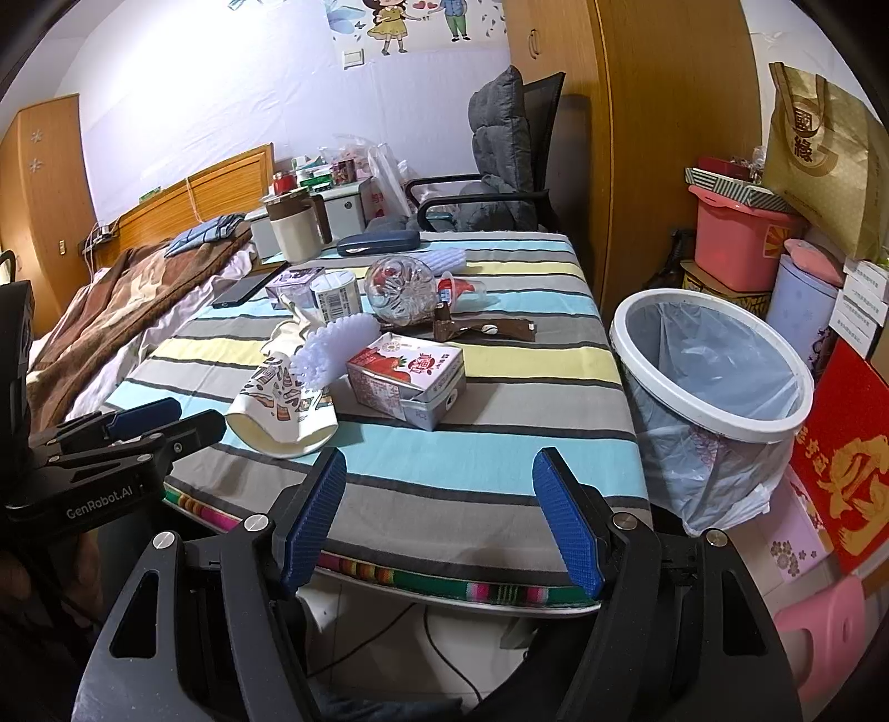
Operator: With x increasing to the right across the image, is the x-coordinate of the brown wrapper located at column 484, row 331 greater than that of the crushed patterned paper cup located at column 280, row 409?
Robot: yes
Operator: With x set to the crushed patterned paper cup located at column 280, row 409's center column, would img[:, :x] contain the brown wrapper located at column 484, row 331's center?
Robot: no
